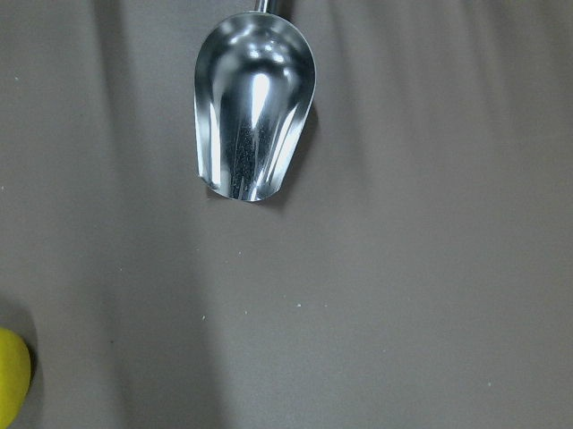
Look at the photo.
**From the camera, how far is pixel (489, 379)? Report lengths in m. Tell me briefly.**
Approximately 0.362 metres.

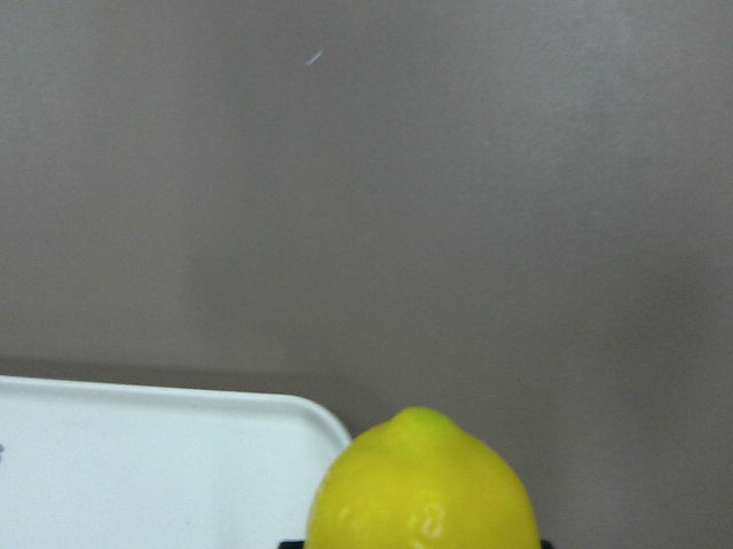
**From the camera, how far is pixel (12, 241)? Report lengths in m. Tell me briefly.**
Approximately 0.286 metres.

